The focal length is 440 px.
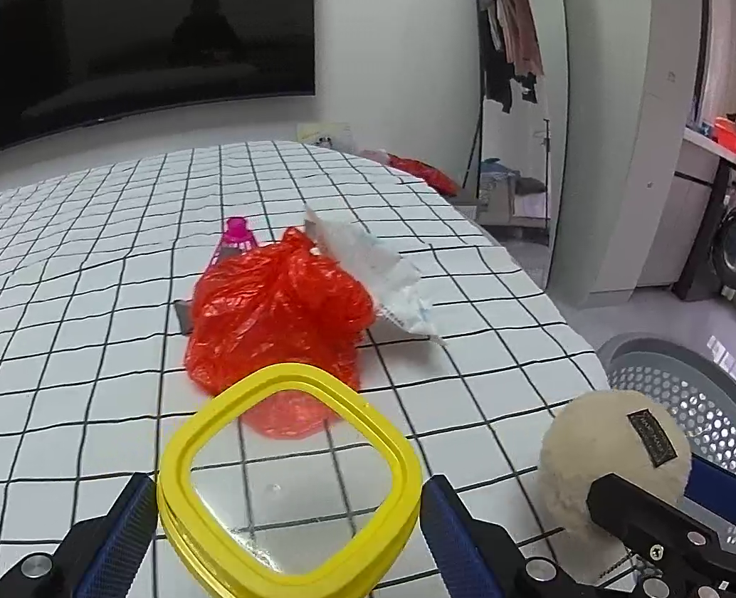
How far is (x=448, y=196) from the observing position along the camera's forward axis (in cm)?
156.9

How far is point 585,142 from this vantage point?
61.42 inches

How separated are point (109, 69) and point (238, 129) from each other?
0.494m

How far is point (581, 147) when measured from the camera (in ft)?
5.223

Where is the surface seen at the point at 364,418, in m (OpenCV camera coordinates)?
(-0.001, 0.033, 0.118)

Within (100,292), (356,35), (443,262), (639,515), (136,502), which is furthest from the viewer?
(356,35)

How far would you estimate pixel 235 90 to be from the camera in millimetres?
1269

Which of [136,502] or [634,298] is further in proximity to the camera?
[634,298]

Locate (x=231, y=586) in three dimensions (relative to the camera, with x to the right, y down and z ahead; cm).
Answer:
(-2.9, 6.4, 7.9)

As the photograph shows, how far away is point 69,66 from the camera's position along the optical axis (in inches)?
39.51

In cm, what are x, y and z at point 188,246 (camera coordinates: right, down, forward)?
(-16.8, -5.4, 38.8)

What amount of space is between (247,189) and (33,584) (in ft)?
1.697

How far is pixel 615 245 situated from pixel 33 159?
2.232 meters

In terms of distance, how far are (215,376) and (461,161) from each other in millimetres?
1667

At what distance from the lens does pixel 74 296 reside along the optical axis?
0.315 m

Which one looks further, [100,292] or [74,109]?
[74,109]

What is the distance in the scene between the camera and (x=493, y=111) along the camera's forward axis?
147.0 centimetres

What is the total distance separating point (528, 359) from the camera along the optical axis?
296mm

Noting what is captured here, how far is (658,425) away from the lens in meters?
0.144

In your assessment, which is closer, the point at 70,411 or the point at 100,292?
the point at 70,411

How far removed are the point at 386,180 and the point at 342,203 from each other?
0.108 metres

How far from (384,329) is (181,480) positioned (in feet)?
0.729

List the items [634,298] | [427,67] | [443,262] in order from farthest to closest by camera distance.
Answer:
[634,298], [427,67], [443,262]
